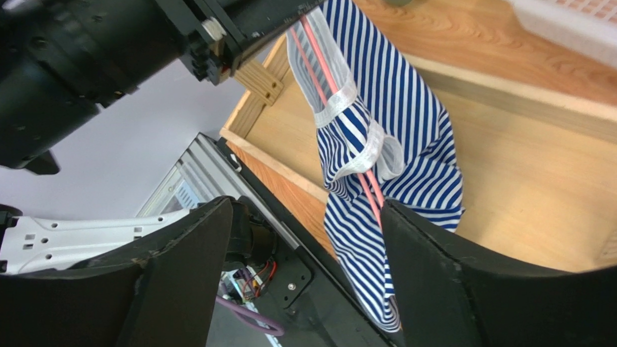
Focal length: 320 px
estimated 3D distance, the point at 292,272 to the point at 81,15 = 16.1 inches.
farther object (the point at 109,121 | the point at 195,68) = The point at 109,121.
further back: the point at 337,330 or the point at 107,54 = The point at 337,330.
3D dist the point at 195,68 to the point at 109,121 = 18.8 inches.
